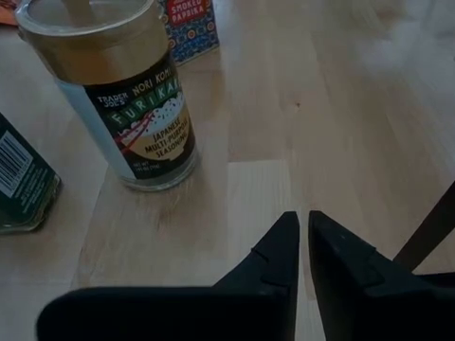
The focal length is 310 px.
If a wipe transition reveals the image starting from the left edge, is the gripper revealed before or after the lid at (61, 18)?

after

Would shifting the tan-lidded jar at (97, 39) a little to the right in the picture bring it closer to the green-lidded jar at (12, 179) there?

no

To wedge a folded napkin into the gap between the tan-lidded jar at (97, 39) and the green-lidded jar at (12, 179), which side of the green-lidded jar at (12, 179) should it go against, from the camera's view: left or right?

right

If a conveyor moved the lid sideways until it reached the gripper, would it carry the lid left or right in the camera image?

right

